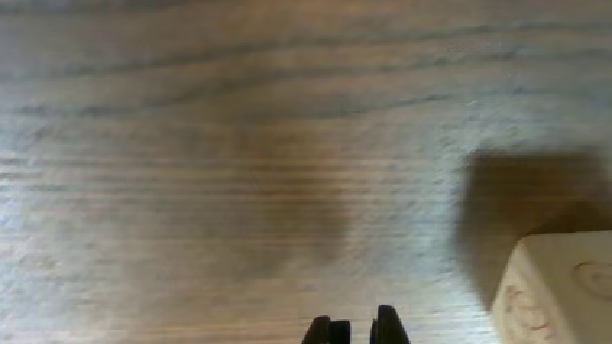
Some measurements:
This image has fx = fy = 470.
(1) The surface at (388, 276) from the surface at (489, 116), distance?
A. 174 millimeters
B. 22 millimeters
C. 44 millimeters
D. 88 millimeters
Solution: C
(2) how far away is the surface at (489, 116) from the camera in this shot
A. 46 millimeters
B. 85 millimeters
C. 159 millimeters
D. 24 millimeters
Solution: B
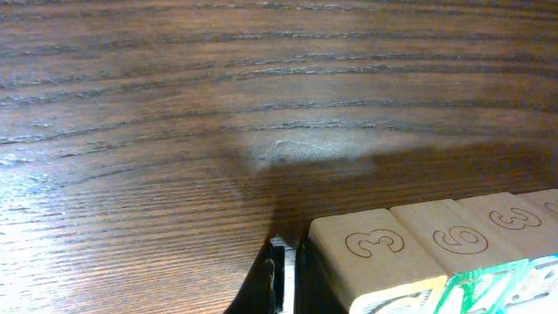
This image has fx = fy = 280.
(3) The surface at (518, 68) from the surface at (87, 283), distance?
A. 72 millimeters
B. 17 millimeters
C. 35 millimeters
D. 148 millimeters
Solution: D
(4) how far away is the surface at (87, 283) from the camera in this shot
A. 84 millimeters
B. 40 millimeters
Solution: A
